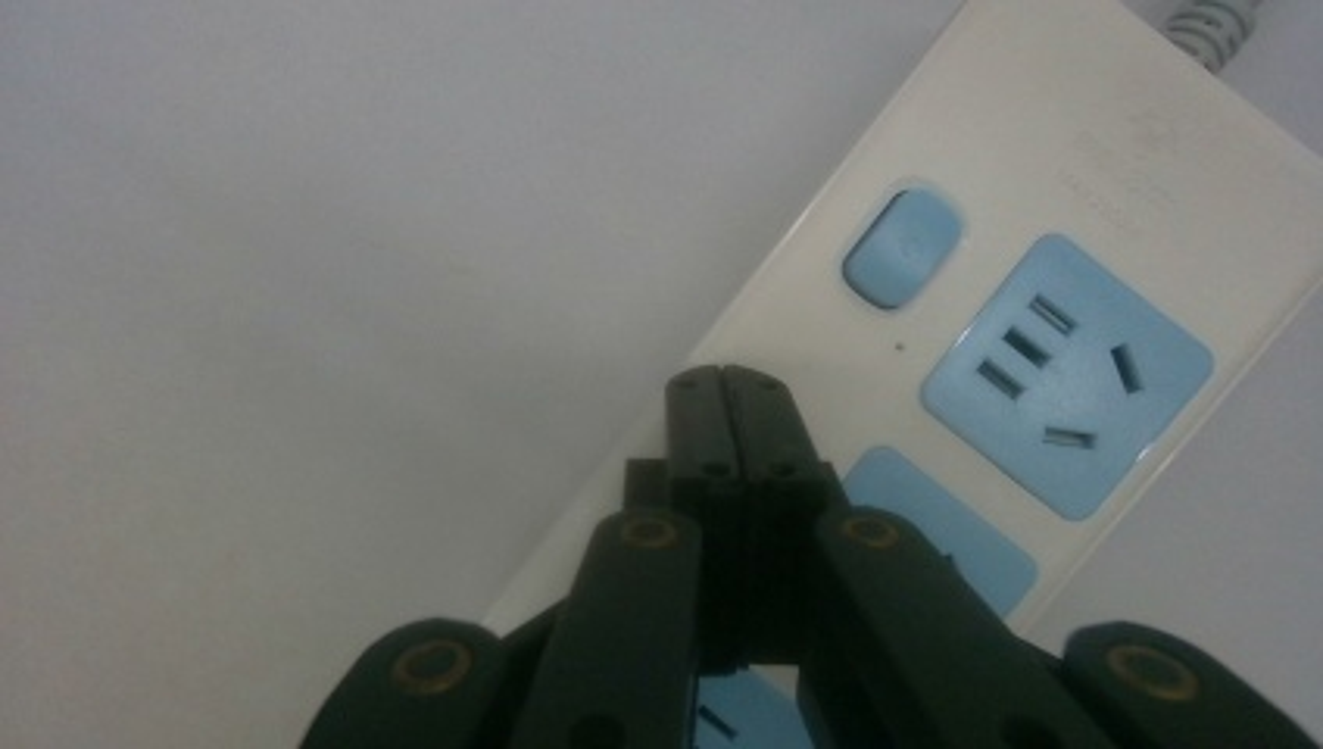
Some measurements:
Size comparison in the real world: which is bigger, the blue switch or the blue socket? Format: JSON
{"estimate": "blue socket"}

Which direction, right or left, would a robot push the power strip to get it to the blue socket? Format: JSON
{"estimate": "right"}

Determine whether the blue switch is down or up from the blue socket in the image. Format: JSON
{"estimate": "up"}

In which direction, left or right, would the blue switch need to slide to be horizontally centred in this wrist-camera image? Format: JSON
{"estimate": "left"}

